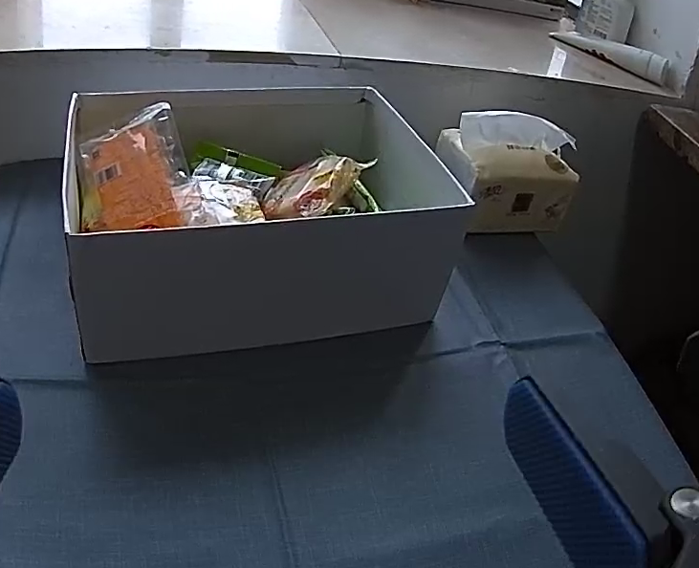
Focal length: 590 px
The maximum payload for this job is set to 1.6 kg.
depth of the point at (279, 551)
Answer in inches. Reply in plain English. Somewhere near 12.8 inches.
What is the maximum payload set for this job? The maximum payload is set to 1.6 kg.
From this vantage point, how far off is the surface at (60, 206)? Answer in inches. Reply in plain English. 20.4 inches or so.
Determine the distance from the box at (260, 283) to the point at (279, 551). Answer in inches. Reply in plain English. They're about 7.0 inches apart.
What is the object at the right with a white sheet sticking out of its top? A pack of tissues
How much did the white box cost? I can't tell the price of the box from a photo.
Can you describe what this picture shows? An open white box holding several packaged items sits on a dark blue cloth-like surface, with a pack of tissues beside it and blue gripper fingers at the lower edges.
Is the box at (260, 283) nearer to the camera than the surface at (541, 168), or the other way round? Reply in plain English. The box at (260, 283) sits closer.
